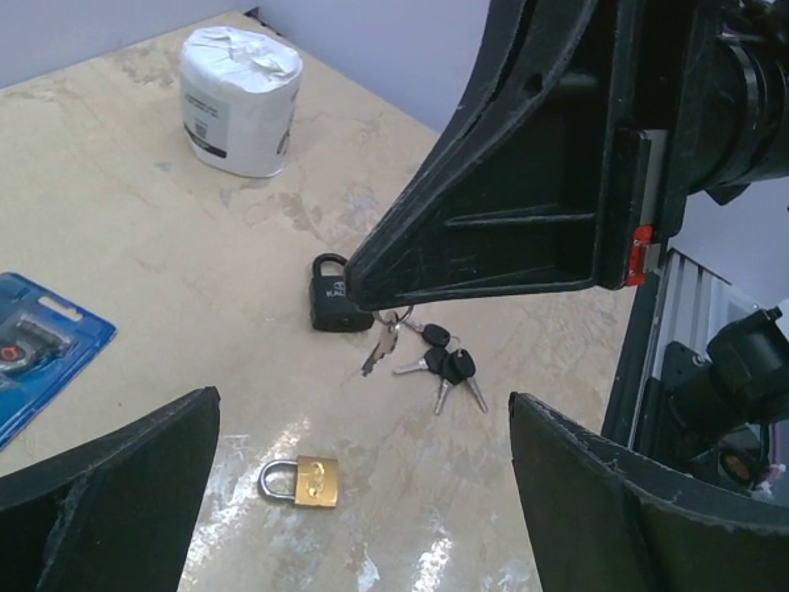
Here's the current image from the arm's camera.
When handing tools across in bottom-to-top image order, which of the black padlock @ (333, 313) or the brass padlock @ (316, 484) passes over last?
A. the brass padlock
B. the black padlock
B. the black padlock
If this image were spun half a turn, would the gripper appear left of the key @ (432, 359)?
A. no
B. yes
A. no
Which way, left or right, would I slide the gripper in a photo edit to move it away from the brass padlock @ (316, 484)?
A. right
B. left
A. right
